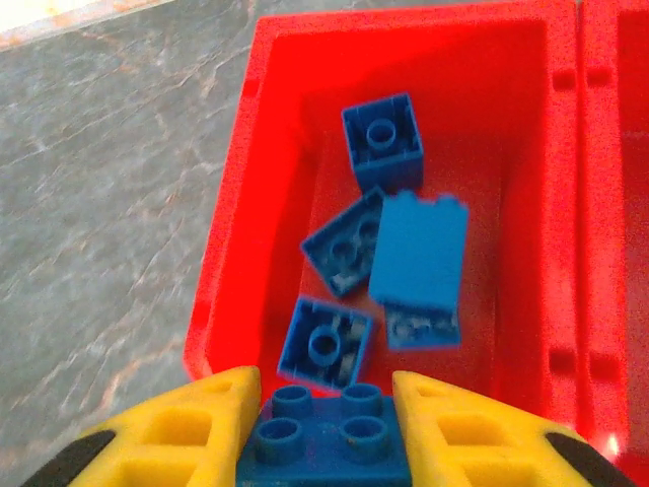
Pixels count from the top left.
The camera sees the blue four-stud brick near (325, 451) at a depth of 74 mm.
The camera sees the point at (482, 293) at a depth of 187 mm.
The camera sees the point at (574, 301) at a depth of 110 mm.
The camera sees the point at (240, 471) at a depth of 70 mm.
